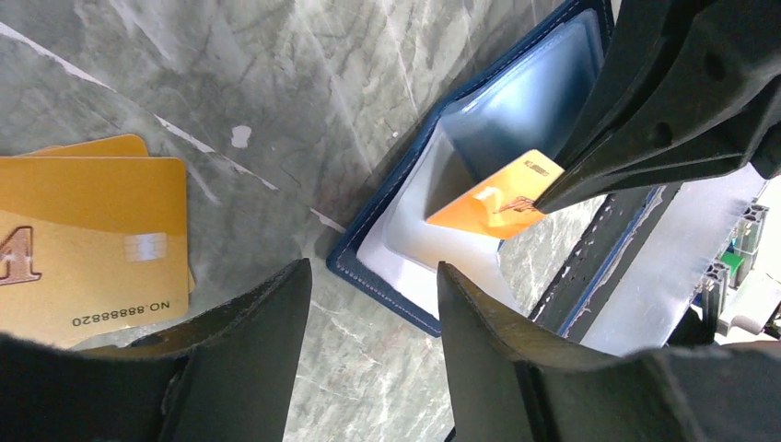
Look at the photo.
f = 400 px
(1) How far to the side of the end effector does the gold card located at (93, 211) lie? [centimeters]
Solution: Left: 7 cm.
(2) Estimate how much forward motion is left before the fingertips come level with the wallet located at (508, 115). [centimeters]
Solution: 7 cm.
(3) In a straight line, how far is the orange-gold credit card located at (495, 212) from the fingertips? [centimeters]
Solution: 7 cm.
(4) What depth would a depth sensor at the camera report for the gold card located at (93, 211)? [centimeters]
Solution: 11 cm.
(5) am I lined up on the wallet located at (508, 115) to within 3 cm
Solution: No.
